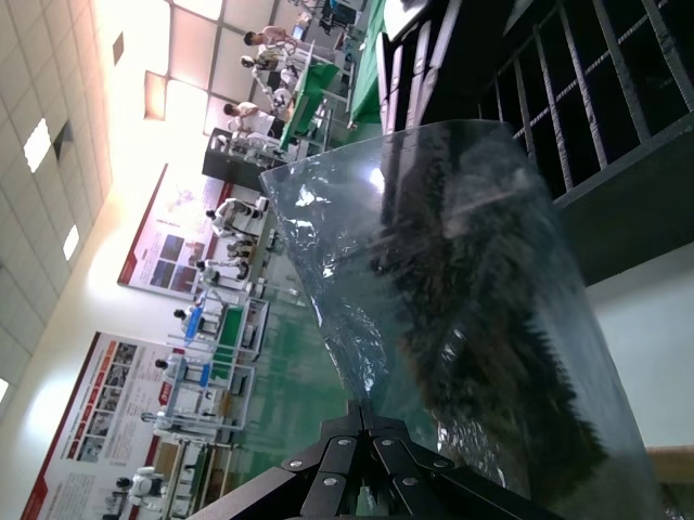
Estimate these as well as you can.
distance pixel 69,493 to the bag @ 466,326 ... 7.94 m
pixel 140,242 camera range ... 7.79 m
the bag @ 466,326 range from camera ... 0.20 m
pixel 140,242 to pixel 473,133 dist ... 8.47 m
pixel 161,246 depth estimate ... 7.89 m
